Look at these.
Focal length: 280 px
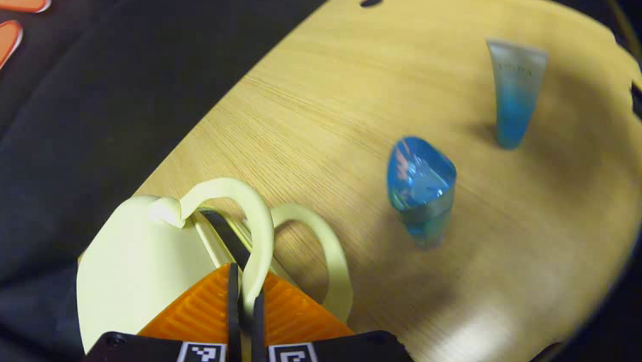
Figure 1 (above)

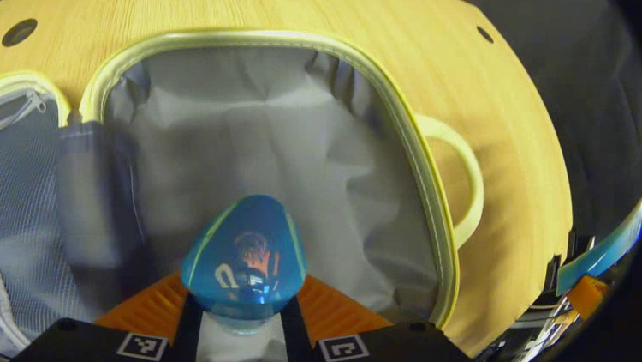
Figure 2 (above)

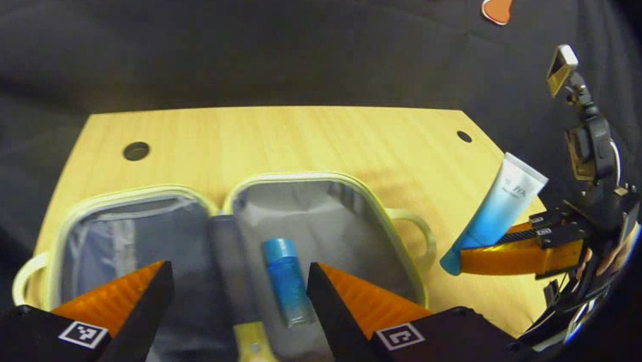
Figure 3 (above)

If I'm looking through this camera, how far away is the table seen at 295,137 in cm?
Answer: around 60 cm
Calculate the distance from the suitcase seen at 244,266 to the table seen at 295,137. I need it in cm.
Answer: around 38 cm
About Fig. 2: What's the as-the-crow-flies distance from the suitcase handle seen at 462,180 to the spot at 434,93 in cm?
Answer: around 13 cm
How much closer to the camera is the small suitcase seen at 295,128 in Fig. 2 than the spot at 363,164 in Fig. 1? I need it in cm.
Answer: 11 cm
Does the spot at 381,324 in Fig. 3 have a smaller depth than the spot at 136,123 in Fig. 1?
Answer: yes
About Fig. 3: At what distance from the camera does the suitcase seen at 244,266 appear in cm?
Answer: around 30 cm
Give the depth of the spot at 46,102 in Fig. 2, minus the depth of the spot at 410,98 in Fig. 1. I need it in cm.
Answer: -25 cm
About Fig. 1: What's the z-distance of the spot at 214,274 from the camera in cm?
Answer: around 12 cm
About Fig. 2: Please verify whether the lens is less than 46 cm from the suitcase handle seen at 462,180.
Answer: yes
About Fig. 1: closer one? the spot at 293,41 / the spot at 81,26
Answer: the spot at 81,26
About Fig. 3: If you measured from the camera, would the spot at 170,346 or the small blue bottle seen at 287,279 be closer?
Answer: the spot at 170,346
